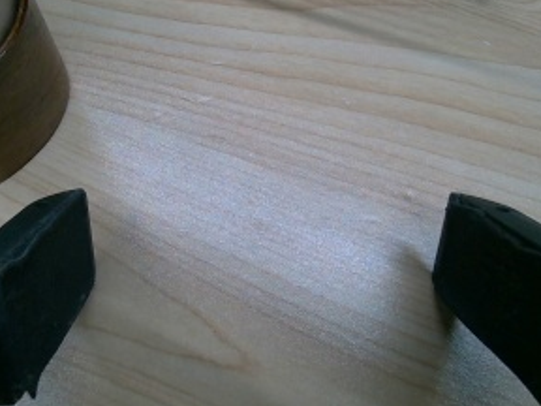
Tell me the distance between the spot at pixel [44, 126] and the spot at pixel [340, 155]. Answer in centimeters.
I get 8.4 cm.

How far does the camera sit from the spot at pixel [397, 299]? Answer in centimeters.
10.2 cm or so.

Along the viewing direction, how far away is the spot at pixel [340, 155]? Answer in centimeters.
That's 11.9 cm.

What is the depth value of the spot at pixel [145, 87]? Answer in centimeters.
I'd estimate 12.3 cm.

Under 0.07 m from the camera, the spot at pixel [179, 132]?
No

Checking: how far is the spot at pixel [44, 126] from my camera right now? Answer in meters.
Estimated at 0.108 m.

